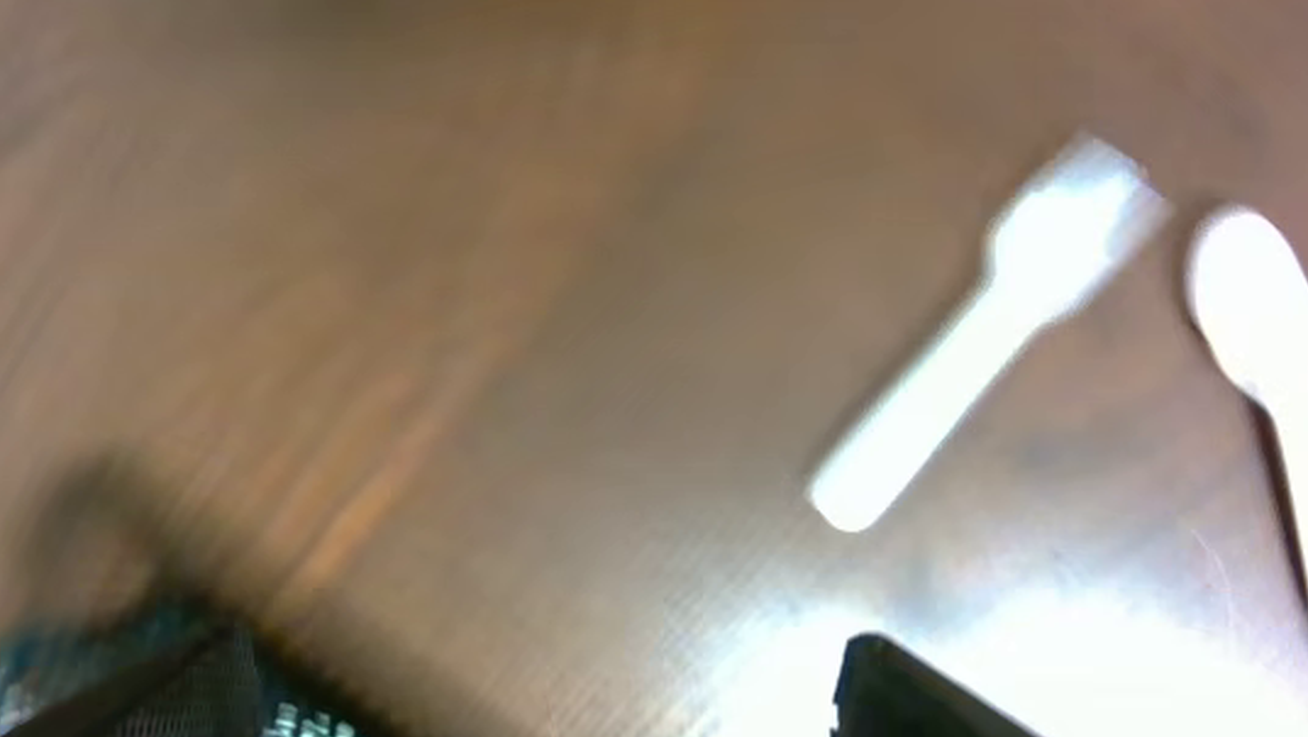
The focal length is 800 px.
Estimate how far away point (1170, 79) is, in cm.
27.4
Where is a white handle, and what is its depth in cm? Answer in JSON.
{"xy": [879, 455], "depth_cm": 31.0}
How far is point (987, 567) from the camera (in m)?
0.307
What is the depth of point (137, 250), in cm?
36.6
